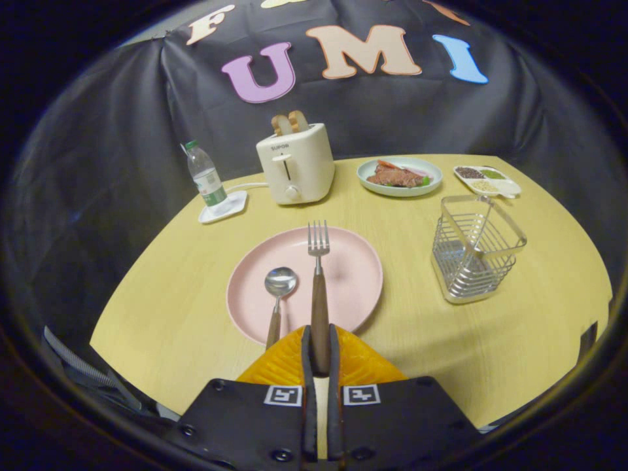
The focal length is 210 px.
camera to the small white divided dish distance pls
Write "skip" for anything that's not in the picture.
39.2 centimeters, roughly.
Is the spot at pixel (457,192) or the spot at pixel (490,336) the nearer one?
Pretty sure it's the spot at pixel (490,336).
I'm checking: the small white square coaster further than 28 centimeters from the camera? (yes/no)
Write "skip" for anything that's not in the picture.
yes
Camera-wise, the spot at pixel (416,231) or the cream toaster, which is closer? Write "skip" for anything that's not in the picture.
It looks like the spot at pixel (416,231) is nearer.
